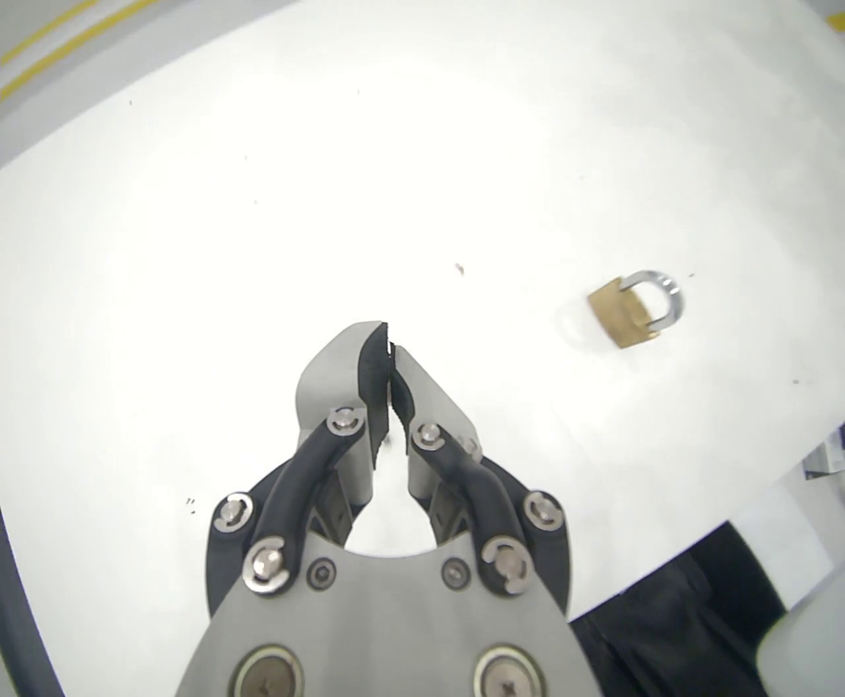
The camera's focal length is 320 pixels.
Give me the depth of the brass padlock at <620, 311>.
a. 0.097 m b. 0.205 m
b.
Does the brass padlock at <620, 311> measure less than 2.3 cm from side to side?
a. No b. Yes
a.
